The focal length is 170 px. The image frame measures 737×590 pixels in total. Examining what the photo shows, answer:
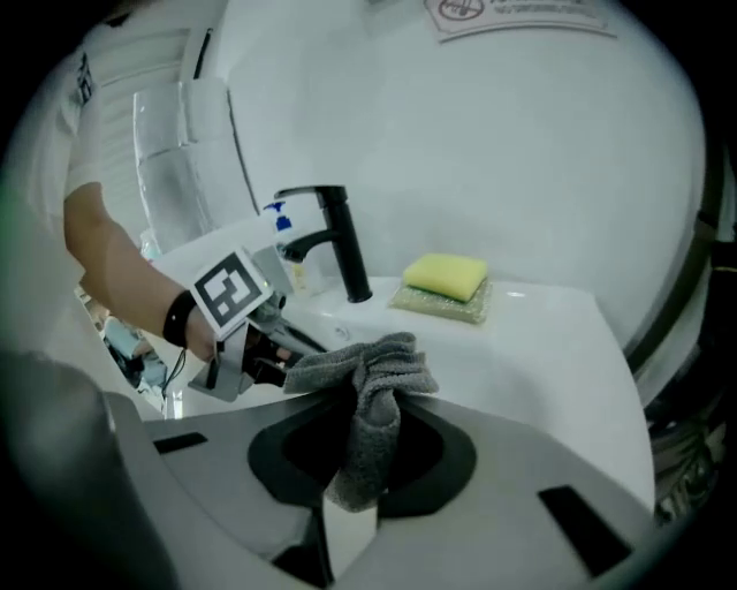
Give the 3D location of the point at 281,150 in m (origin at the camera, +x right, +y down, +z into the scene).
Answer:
(-0.231, -0.381, 0.351)

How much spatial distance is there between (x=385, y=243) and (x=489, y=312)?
219 mm

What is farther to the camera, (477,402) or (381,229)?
(381,229)

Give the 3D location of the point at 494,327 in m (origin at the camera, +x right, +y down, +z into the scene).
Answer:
(0.139, 0.037, 0.167)

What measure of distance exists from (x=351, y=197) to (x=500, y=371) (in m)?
0.364

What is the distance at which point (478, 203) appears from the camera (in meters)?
0.209

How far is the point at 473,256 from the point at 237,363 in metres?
0.340

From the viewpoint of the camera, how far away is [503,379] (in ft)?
0.457

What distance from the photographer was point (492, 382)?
15.1 centimetres

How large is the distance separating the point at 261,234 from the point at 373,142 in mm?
482

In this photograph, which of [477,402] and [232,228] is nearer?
[477,402]

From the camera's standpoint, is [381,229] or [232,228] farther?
[232,228]

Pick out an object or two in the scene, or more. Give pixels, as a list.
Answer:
- bunched grey cloth (369,403)

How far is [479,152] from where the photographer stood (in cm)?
17.2

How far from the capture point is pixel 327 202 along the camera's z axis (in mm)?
220

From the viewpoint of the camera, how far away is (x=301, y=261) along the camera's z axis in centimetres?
19.7

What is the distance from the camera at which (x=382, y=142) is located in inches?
9.27

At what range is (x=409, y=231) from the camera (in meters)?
0.289
